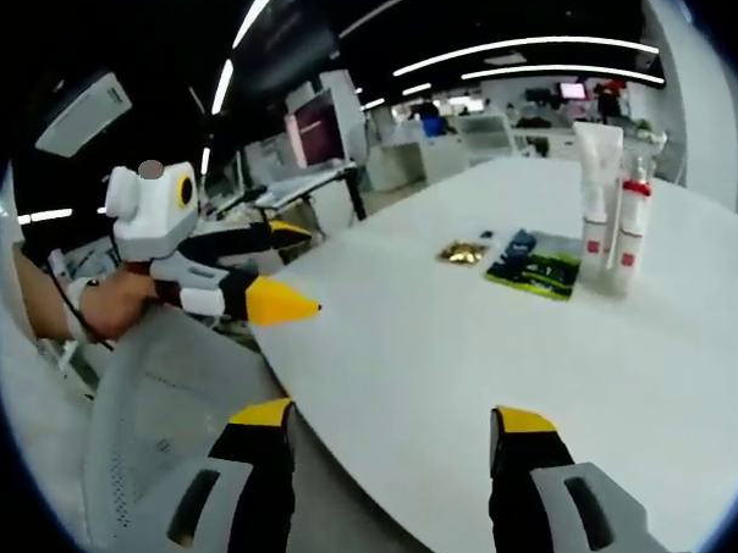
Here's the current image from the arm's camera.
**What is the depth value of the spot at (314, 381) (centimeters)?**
24.8

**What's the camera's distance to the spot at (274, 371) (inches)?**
10.9

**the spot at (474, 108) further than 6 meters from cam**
no

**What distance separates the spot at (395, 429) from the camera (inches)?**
7.0

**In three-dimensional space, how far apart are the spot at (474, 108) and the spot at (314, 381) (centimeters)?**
534.6

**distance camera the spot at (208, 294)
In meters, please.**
0.142

